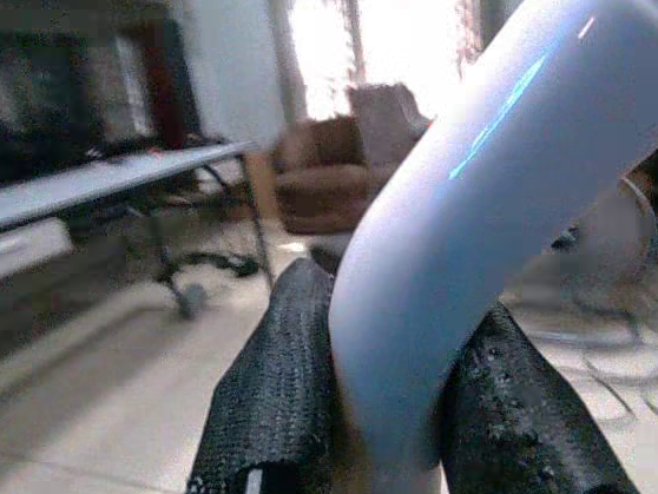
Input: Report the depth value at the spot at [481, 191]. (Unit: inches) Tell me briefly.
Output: The spot at [481, 191] has a depth from the camera of 2.4 in.
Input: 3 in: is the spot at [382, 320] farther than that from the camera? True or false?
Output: False.
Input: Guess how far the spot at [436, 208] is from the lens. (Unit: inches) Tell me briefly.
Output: The camera is separated from the spot at [436, 208] by 2.5 in.
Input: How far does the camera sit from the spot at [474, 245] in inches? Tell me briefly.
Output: The distance from the camera to the spot at [474, 245] is 2.4 in.
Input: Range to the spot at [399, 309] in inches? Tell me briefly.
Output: The spot at [399, 309] sits 2.5 in from the camera.
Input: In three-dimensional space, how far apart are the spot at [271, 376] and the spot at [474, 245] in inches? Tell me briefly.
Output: From the spot at [271, 376] to the spot at [474, 245] it is 1.2 in.
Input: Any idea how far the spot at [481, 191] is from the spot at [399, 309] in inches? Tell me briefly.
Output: The Euclidean distance from the spot at [481, 191] to the spot at [399, 309] measures 0.7 in.
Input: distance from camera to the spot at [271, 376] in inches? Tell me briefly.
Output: The range from the camera to the spot at [271, 376] is 2.4 in.
